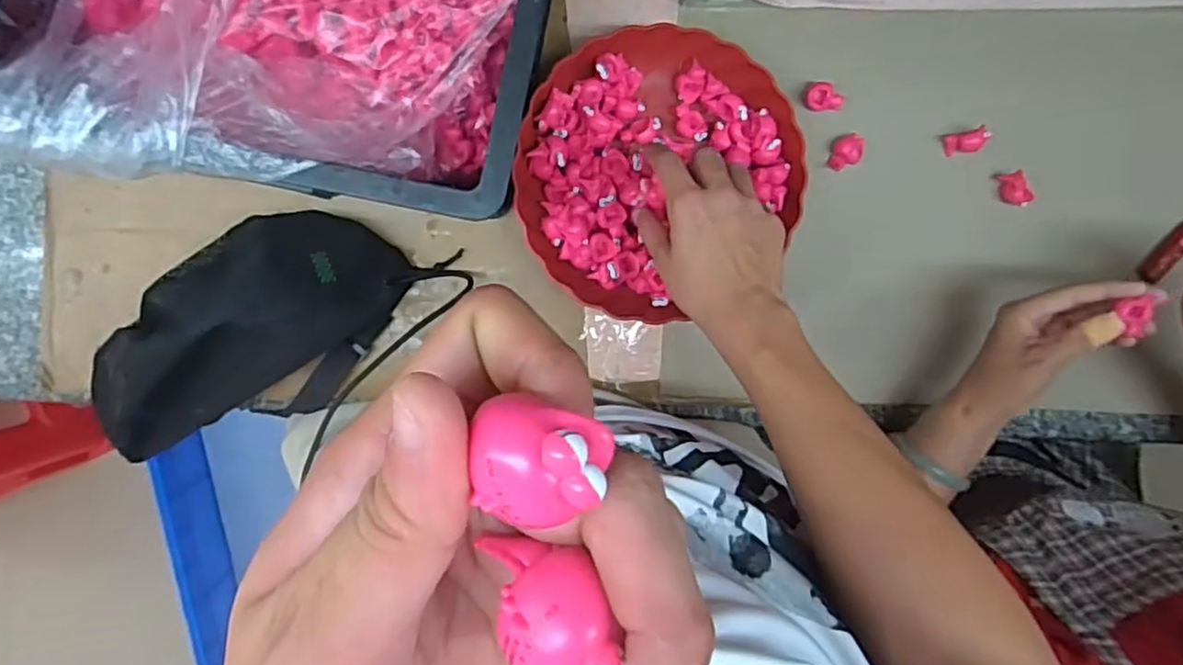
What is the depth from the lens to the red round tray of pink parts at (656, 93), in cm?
60.1
